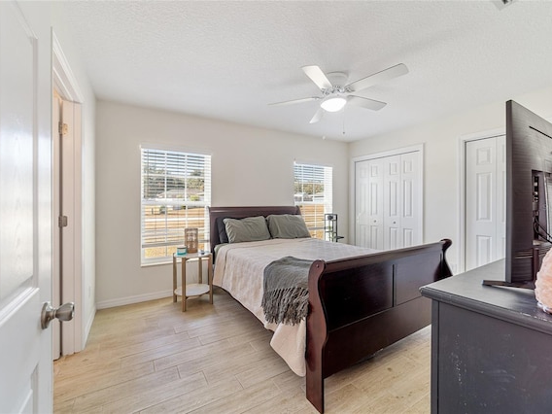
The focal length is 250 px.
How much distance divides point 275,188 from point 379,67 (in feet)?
7.75

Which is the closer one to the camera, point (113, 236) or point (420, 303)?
point (420, 303)

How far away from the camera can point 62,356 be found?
1996mm

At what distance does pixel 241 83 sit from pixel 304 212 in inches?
106

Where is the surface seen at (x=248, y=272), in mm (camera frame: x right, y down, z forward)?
(-286, 666, 2535)

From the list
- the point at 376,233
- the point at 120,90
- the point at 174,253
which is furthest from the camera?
the point at 376,233

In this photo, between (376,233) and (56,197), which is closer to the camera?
(56,197)

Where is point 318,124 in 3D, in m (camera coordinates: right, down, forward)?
(0.66, -1.30, 4.01)

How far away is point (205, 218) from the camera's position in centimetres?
367

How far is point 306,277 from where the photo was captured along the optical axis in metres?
1.88

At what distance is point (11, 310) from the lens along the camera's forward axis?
0.51 meters

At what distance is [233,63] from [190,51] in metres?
0.37

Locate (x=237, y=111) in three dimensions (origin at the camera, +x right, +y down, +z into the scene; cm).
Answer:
(-52, -129, 336)

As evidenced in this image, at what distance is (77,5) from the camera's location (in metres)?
1.57

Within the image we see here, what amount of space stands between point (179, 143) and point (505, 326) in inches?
140

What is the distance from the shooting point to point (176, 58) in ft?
7.02

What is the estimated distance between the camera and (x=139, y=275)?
3.14 metres

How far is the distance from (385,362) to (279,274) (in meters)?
1.07

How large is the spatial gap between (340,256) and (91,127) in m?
3.00

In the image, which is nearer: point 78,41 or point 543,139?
point 543,139

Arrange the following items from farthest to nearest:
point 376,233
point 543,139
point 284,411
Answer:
point 376,233 → point 284,411 → point 543,139

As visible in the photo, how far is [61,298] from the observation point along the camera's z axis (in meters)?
2.00

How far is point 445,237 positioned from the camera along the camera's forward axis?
12.3 feet
